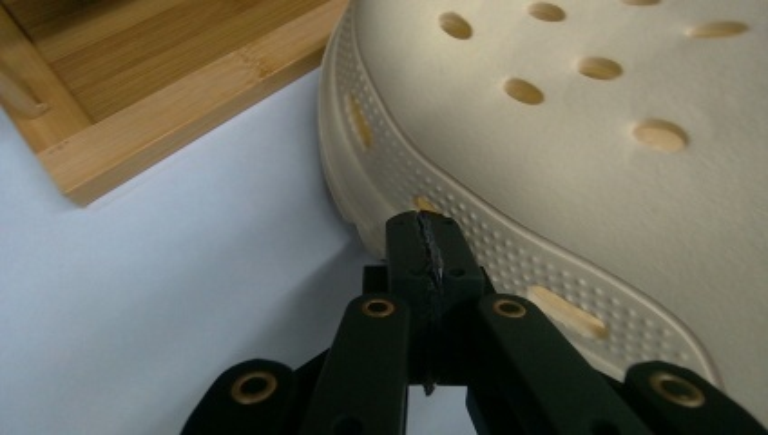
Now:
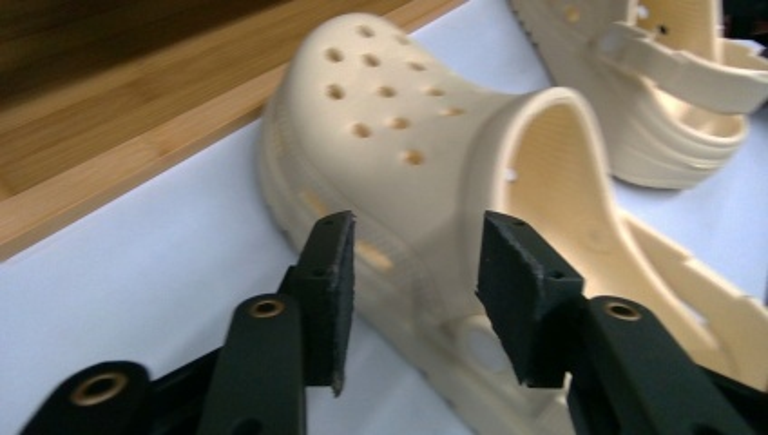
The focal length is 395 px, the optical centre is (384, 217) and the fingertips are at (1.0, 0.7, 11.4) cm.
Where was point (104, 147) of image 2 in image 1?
[194, 66]
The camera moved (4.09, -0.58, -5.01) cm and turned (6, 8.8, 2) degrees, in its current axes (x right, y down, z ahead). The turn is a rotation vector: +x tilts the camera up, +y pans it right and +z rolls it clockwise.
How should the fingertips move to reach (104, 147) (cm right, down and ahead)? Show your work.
Same point in image 1: (194, 66)
Lens distortion: small
Without the rotation = (194, 66) rotated by (-6, -8.8, -2) degrees = (116, 108)
Shift in y = 108 - 147 = -39 px
Pixels from centre = 108 - 217 = -109 px
Depth = (focal length × move down - pixels from centre × move ahead) / shift = (395 × (-0.58) - (-109) × (-5.01)) / (-39) = (-229.1 - 546.09) / (-39) = -775.19 / (-39) = 19.9 cm
Right of the camera ≈ -14.3 cm
Down from the camera ≈ -3.6 cm
Offset = (right, down, depth) - fingertips = (-14.3, -3.6, 19.9) - (1.0, 0.7, 11.4) = (-15.3, -4.3, 8.5) cm
Would closing now pinch that exact spot? no
